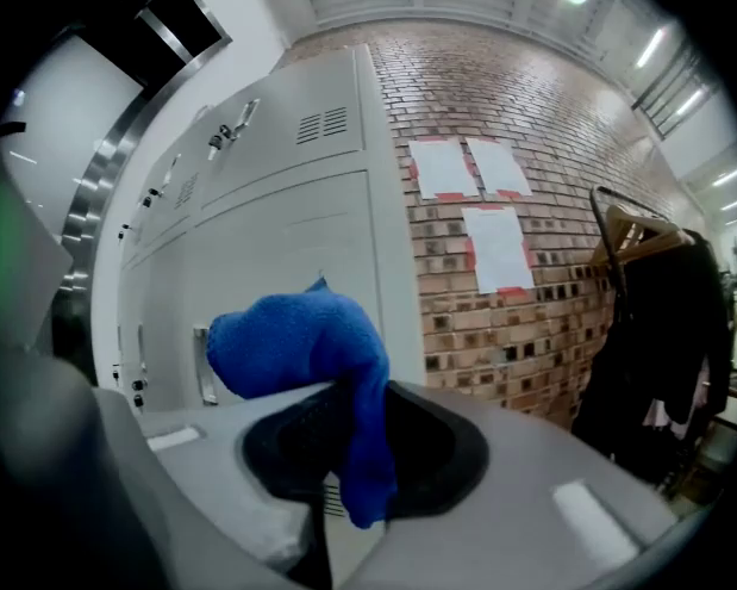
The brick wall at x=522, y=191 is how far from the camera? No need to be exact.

51 cm.

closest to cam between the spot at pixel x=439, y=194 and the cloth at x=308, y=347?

The cloth at x=308, y=347.

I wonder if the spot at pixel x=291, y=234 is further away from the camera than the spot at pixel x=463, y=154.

No.

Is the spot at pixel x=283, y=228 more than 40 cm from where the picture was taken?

No.

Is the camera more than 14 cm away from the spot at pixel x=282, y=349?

No.

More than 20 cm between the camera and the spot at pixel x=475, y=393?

Yes.

